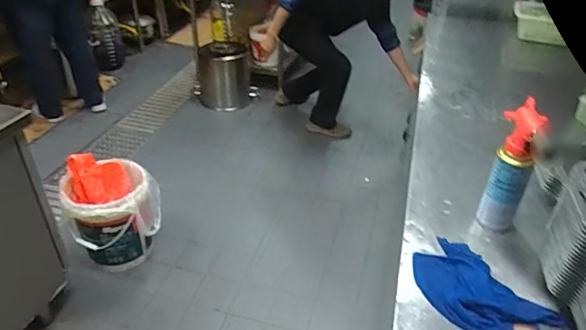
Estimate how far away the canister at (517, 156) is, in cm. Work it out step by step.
Edges: (531, 95), (490, 230)
Physical size: about 26.0 cm
Apparent size = sqrt((531 - 490)^2 + (230 - 95)^2) = 141 px
Focal length: about 450 px
Distance = focal length * physical size / apparent size = 450 * 26.0 / 141 = 83.0 cm
